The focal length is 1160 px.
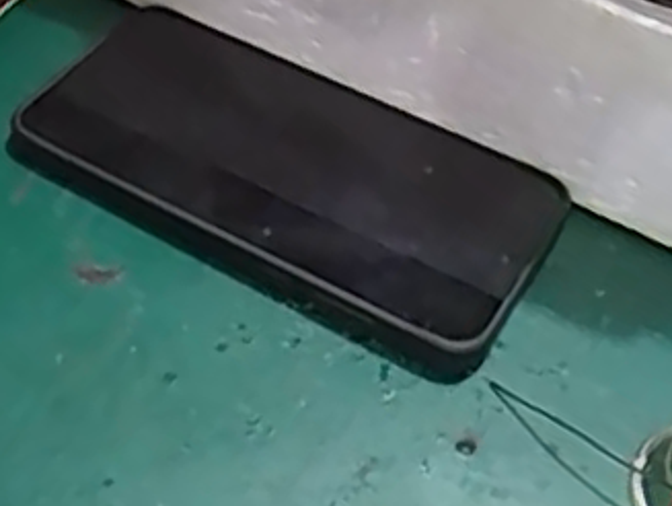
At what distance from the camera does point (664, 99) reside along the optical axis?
1.077 feet

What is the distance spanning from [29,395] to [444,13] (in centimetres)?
16.3

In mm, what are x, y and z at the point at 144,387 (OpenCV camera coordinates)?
(-53, 37, 320)

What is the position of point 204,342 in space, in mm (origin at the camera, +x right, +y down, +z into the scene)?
(-37, 25, 331)

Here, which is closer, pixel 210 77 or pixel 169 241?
pixel 169 241

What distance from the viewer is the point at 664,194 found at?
351 millimetres

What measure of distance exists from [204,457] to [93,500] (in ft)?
0.101

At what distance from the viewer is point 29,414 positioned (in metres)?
0.311

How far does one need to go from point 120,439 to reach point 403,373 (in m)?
0.081

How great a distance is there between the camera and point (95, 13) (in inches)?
16.37

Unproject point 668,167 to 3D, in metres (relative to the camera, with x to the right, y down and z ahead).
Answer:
(0.097, -0.025, 0.344)

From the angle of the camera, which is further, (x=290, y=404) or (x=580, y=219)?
(x=580, y=219)

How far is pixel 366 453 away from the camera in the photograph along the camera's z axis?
1.033ft

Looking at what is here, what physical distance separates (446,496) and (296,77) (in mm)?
157

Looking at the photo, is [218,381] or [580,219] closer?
[218,381]

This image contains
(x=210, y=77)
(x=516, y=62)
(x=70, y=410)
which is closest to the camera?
(x=70, y=410)

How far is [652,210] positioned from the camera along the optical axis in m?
0.358

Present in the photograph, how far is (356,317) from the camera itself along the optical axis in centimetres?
33.4

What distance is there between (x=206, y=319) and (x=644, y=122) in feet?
0.454

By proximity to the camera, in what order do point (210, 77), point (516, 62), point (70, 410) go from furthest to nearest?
point (210, 77) > point (516, 62) > point (70, 410)

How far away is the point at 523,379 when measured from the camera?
1.095ft

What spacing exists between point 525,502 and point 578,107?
11.6cm

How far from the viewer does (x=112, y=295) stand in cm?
34.0
